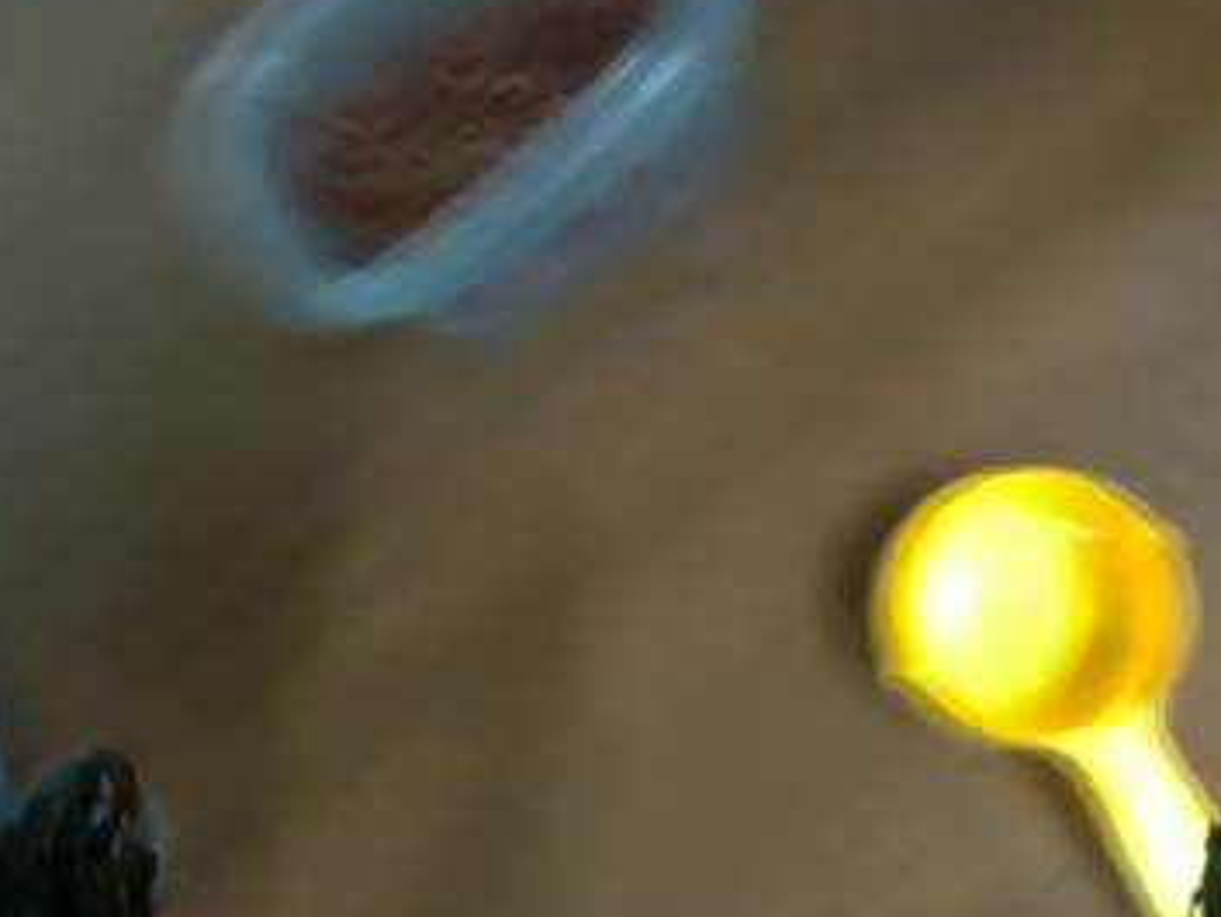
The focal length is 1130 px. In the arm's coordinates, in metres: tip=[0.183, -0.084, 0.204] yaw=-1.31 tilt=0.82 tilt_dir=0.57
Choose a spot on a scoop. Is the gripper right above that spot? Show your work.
Scoop: at (1046, 617)
Where the gripper would land: (951, 812)
Gap right in the image ≈ 0.027 m
Gap up in the image ≈ 0.049 m
Image right, in the arm's axes = (cos(yaw), sin(yaw)) = (cos(-1.31), sin(-1.31)) = (0.258, -0.966)
Image up, in the arm's axes = (-sin(yaw), cos(yaw)) = (0.966, 0.258)
Move = gap right * image right + gap up * image up = 0.027 * (0.258, -0.966) + 0.049 * (0.966, 0.258) = (0.054, -0.013) m
Target = tip + move = (0.183, -0.084) + (0.054, -0.013) = (0.237, -0.097) m
Distance to move = sqrt(0.054^2 + (-0.013)^2) = 0.056 m
Lined up (within 0.02 m)? 0.056 >= 0.02, so no
